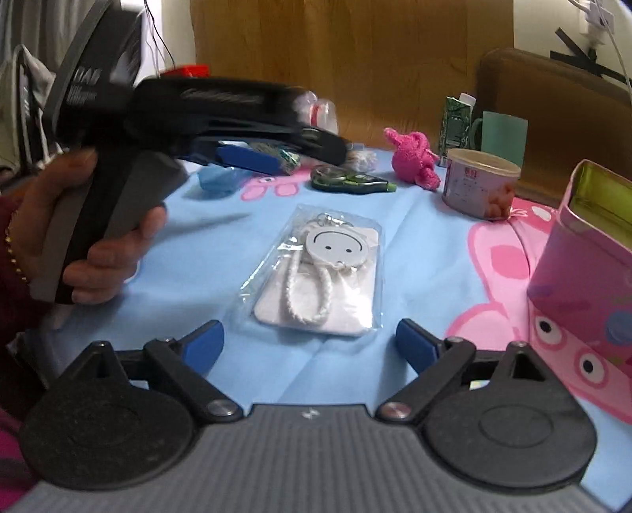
Input: Would you say the surface at (361, 222) or the surface at (321, 318) is farther from the camera? Answer in JSON.
Output: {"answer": "surface at (361, 222)"}
Input: does the surface at (67, 271) exceed 0.3 m in distance from the camera
Answer in JSON.
Output: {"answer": false}
Input: Which is closest to the camera between the surface at (108, 99) and the surface at (524, 116)? Answer in JSON.
Output: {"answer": "surface at (108, 99)"}
Input: Which object lies further away from the lens, the surface at (386, 83) or the surface at (353, 344)? Answer in JSON.
Output: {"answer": "surface at (386, 83)"}
Input: How far do you reckon the surface at (386, 83) is from the surface at (67, 271) (m)? Answer in JSON.
Output: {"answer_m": 0.58}
